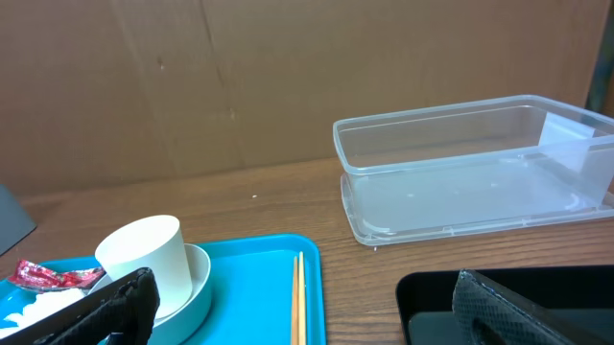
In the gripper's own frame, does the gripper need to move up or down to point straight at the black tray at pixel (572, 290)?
Down.
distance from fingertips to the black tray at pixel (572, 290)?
11.1 in.
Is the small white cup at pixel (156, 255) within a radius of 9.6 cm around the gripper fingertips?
Nope.
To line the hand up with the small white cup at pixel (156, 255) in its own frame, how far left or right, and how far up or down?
Left 5.2 in and down 4.4 in.
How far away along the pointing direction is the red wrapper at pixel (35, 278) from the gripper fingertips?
8.2 in.
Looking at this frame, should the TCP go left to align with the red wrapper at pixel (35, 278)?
Yep.
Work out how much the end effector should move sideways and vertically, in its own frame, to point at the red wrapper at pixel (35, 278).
Left 12.7 in and down 7.8 in.
